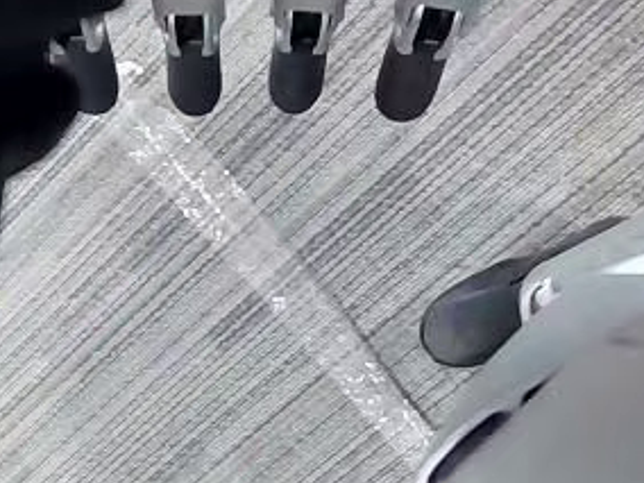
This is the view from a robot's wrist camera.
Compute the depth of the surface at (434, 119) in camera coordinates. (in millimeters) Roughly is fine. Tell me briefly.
Somewhere near 617 mm.
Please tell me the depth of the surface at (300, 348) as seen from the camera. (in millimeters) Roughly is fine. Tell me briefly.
Depth: 626 mm.
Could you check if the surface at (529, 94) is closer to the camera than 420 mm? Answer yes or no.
no
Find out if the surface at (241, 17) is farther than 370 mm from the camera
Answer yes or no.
yes
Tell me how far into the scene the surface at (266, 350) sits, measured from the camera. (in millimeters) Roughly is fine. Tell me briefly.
I'd estimate 629 mm.
